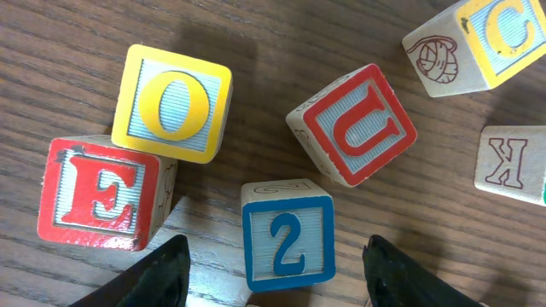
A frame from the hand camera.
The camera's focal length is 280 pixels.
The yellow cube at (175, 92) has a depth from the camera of seventy-nine millimetres.
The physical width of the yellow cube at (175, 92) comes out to thirty millimetres.
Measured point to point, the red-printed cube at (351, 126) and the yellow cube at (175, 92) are fifty-four millimetres apart.
